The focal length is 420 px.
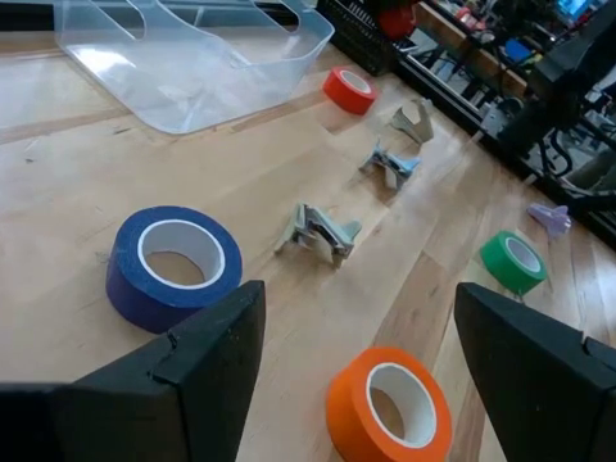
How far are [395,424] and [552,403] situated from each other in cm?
17.6

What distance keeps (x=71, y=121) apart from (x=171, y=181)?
71 mm

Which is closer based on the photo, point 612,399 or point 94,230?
point 612,399

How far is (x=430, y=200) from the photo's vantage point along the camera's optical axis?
1.453 feet

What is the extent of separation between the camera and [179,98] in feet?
0.935

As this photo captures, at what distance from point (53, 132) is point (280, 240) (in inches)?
5.94

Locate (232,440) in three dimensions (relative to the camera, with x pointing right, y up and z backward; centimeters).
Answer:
(-1.5, -4.2, -8.2)

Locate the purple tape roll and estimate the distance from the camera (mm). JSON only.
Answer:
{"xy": [173, 263], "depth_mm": 228}

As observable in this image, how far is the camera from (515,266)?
38.3 cm

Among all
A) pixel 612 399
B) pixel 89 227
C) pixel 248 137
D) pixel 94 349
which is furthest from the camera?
pixel 248 137

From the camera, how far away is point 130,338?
0.191m

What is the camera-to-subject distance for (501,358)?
0.082 metres

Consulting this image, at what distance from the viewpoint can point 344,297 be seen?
0.278m

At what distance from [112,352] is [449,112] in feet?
2.195

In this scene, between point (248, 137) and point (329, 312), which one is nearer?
point (329, 312)

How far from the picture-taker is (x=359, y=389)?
0.666 feet

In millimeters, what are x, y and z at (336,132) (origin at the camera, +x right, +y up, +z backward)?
(31, 105, -444)

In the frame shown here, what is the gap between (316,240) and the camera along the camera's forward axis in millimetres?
279
